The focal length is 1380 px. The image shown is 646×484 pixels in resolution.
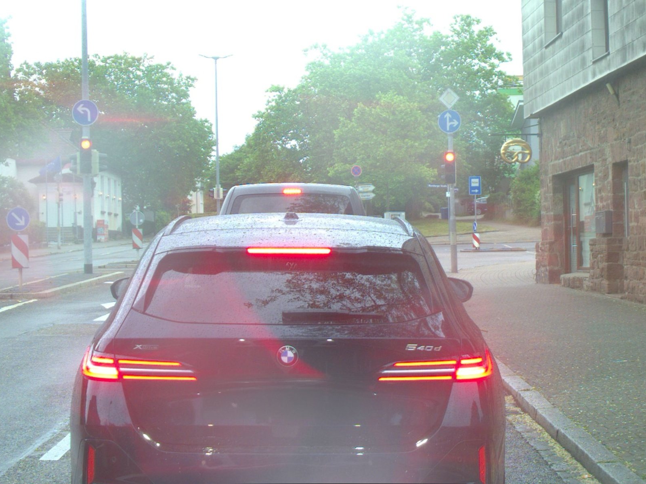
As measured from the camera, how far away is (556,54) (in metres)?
25.2

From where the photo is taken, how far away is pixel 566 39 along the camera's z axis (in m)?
24.0

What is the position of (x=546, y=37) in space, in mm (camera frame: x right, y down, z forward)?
(4243, -3871, 26219)

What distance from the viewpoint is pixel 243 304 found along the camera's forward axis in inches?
208

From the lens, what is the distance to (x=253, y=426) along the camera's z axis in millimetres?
5284

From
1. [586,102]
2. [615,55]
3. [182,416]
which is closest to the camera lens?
[182,416]

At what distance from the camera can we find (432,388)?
5.35m

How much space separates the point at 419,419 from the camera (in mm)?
5291

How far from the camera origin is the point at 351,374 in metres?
5.29

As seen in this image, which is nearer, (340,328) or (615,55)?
(340,328)

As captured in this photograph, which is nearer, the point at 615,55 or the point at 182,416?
the point at 182,416

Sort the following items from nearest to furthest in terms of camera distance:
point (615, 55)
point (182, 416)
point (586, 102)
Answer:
point (182, 416) < point (615, 55) < point (586, 102)

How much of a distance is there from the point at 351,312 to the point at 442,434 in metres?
0.59

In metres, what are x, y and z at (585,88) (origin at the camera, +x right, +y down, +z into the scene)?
(4.37, -2.54, 22.94)

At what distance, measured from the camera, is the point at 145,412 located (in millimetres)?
5388

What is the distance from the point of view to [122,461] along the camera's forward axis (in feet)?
17.4

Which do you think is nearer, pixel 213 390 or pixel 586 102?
pixel 213 390

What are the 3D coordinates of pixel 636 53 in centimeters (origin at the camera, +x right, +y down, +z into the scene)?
(444, -266, 1951)

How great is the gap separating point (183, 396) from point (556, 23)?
2084 centimetres

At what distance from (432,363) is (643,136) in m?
15.7

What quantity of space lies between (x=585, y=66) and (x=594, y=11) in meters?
1.11

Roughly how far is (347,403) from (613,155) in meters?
17.6

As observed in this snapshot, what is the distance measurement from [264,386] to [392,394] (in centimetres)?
49
